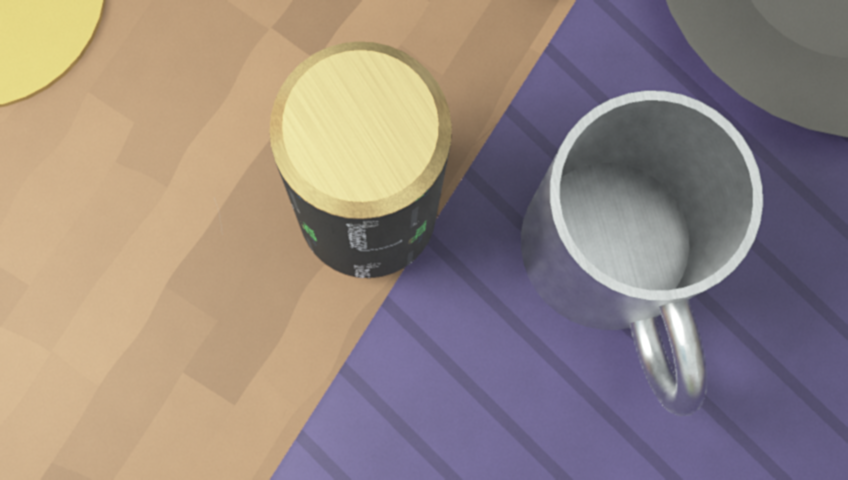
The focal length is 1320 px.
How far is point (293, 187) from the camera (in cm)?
38.0
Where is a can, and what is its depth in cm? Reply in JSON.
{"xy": [362, 155], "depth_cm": 37.8}
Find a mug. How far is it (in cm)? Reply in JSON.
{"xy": [644, 228], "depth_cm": 51.0}
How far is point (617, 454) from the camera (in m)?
0.499
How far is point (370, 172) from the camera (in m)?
0.377
